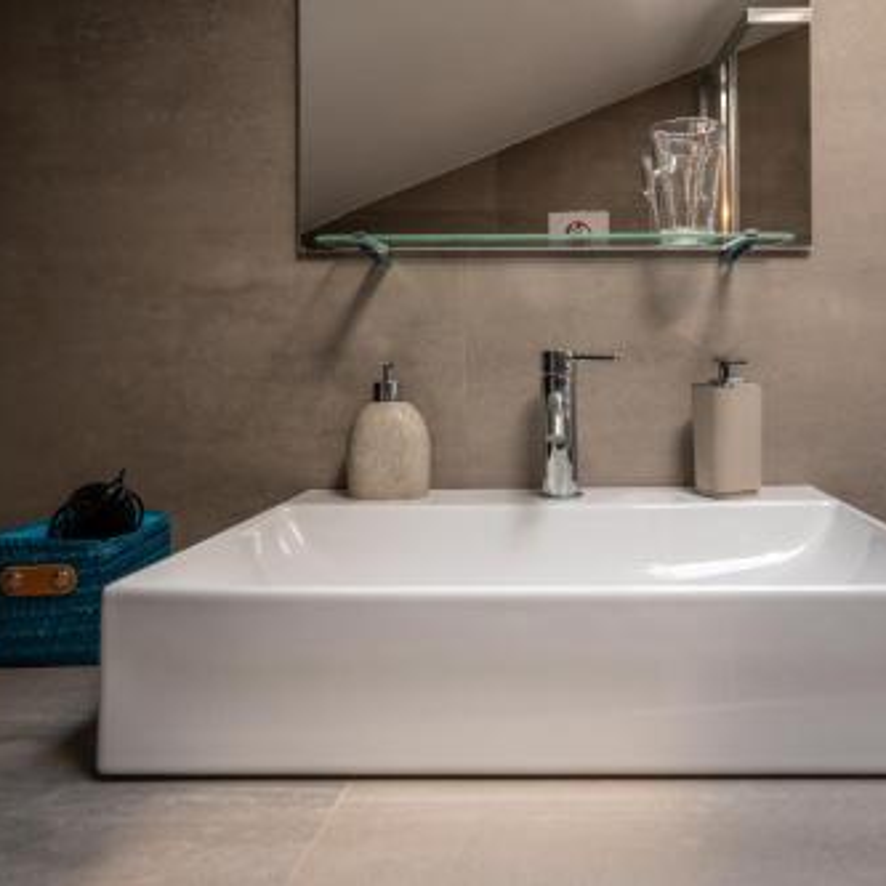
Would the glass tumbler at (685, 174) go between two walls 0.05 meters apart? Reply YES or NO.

NO

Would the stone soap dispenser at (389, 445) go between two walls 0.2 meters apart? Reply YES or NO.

YES

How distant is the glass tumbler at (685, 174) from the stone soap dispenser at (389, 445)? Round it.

About 0.5 meters

